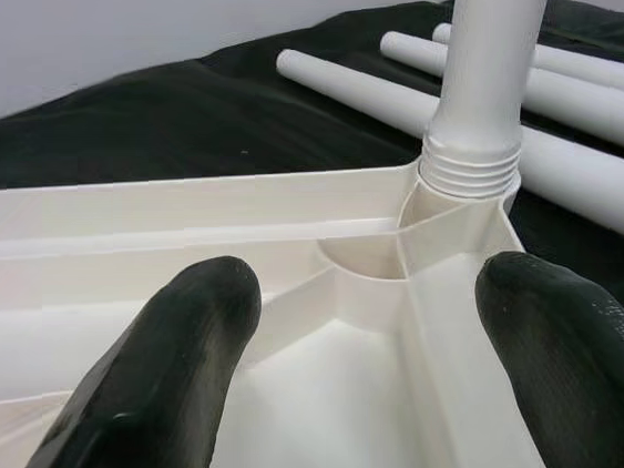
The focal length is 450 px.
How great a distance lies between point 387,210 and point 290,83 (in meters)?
0.239

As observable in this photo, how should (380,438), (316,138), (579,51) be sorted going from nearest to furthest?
1. (380,438)
2. (316,138)
3. (579,51)

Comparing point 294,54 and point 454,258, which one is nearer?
point 454,258

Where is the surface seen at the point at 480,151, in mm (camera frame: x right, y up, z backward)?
(83, 41, -218)

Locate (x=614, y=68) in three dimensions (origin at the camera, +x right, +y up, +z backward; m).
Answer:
(0.253, 0.139, -0.365)

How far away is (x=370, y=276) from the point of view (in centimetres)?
23.6

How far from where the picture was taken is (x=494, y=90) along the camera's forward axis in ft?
0.664

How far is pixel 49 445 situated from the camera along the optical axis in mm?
58

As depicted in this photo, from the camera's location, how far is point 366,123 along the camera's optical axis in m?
0.381

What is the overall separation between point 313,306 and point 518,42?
14.8 cm

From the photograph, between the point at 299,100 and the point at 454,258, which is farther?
the point at 299,100

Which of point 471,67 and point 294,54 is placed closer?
point 471,67

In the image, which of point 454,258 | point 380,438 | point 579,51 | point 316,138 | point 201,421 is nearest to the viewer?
point 201,421

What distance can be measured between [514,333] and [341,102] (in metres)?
0.353

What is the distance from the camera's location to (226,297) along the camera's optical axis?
8.5 cm

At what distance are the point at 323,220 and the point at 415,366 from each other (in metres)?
0.101

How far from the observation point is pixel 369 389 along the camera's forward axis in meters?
0.192

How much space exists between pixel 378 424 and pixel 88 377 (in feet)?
0.463

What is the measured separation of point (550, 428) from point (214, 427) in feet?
0.184

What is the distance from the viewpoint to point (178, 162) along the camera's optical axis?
34.9 cm

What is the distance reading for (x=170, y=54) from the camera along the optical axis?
1.608 ft

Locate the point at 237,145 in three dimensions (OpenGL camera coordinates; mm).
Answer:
(-59, 71, -366)

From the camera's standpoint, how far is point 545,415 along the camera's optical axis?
0.234 feet
